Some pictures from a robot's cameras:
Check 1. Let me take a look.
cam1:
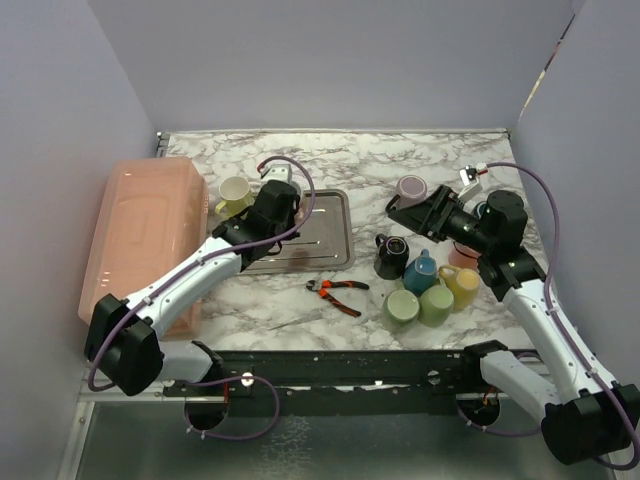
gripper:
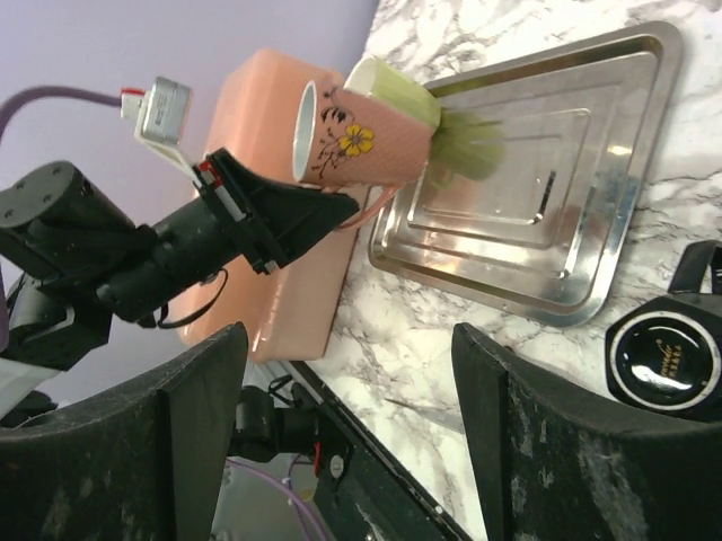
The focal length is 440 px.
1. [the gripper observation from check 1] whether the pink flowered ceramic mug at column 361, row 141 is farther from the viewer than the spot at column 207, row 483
yes
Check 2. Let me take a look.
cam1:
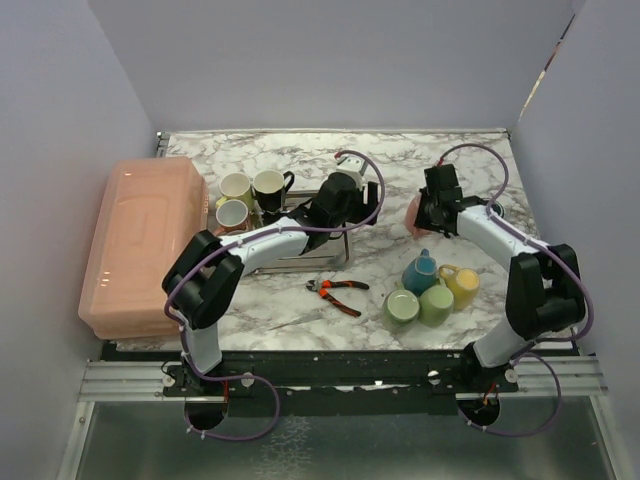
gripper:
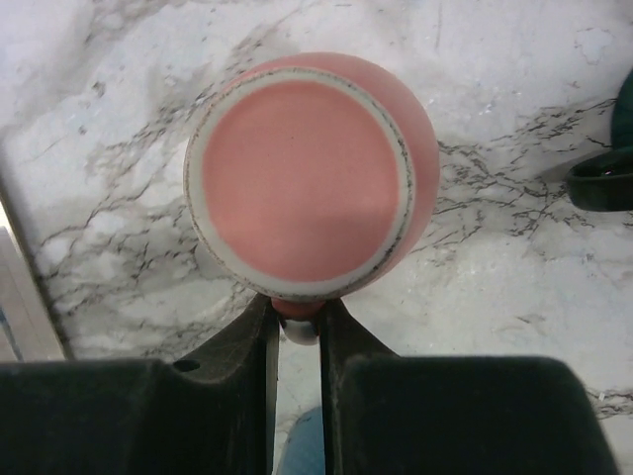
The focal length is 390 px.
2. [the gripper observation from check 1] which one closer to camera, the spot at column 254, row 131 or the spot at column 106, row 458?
the spot at column 106, row 458
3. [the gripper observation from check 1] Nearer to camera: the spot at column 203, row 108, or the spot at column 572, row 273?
the spot at column 572, row 273
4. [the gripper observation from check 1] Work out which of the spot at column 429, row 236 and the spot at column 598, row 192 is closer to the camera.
the spot at column 598, row 192
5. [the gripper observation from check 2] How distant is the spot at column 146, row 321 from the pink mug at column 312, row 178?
19.0 centimetres
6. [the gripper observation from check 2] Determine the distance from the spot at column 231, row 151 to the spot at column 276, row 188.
1.4 centimetres
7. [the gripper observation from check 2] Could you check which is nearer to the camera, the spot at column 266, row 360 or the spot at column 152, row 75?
the spot at column 266, row 360
